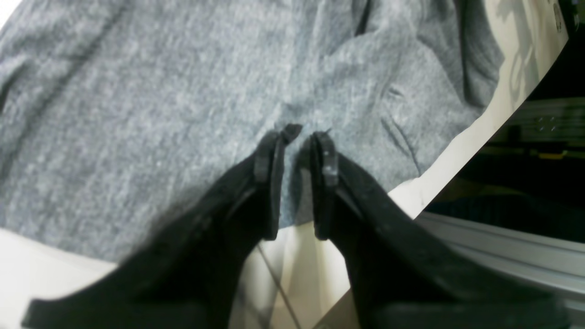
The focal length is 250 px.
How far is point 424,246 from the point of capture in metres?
0.058

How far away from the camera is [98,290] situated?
4.8cm

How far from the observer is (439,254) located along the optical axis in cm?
5.6
